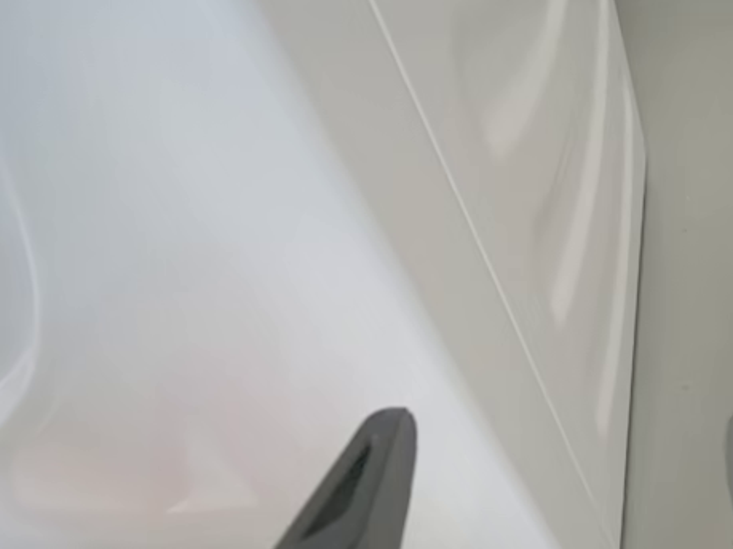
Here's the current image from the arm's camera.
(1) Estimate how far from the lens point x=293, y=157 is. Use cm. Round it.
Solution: Approximately 20 centimeters
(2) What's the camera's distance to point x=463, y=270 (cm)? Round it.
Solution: Approximately 26 centimeters
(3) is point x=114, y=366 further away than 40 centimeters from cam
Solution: No
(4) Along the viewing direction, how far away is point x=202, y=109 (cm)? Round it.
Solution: Approximately 19 centimeters
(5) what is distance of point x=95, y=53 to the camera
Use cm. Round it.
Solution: Approximately 19 centimeters
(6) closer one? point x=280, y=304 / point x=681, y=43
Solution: Point x=280, y=304
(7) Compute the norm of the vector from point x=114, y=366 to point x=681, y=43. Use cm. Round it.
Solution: Approximately 68 centimeters
